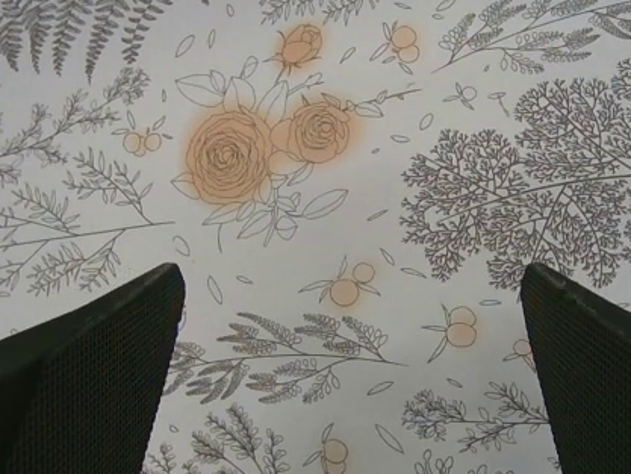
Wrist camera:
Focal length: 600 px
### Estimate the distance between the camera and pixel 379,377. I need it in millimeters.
The range from the camera to pixel 379,377 is 228 mm.

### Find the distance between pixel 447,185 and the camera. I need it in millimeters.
Along the camera's viewing axis, pixel 447,185 is 228 mm out.

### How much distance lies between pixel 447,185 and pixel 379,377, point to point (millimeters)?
The actual distance between pixel 447,185 and pixel 379,377 is close to 78 mm.

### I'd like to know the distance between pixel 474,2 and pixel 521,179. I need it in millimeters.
Pixel 521,179 lies at a distance from pixel 474,2 of about 75 mm.

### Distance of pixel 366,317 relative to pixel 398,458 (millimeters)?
Between pixel 398,458 and pixel 366,317, the distance is 53 mm.

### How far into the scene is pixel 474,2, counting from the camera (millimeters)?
From the look of it, pixel 474,2 is 231 mm from the camera.

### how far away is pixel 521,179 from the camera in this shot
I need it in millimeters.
Pixel 521,179 has a depth from the camera of 219 mm.

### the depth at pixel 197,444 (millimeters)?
Pixel 197,444 has a depth from the camera of 247 mm.

